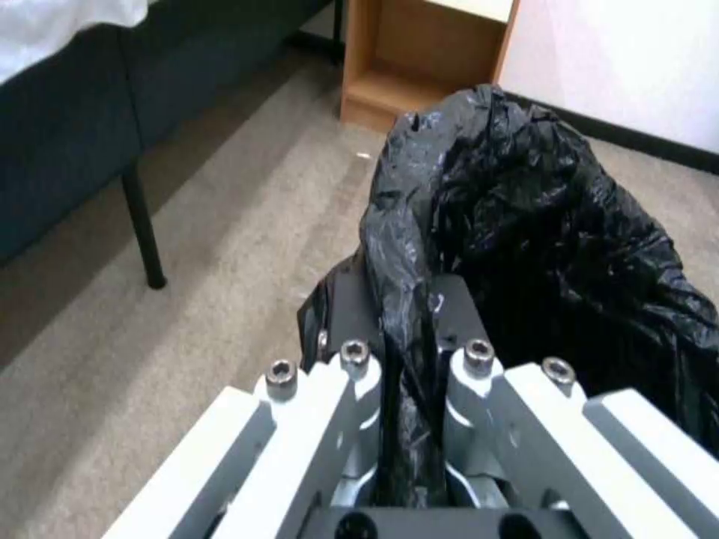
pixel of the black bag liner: (x=539, y=225)
